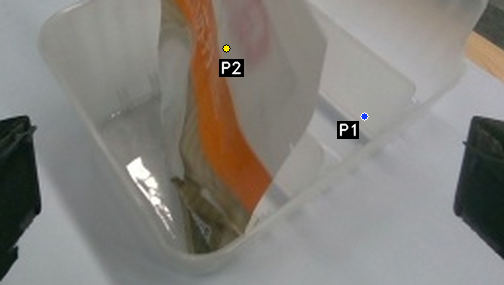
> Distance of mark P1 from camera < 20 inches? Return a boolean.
True
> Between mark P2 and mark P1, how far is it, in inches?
About 7.1 inches.
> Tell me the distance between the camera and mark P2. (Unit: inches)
About 5.4 inches.
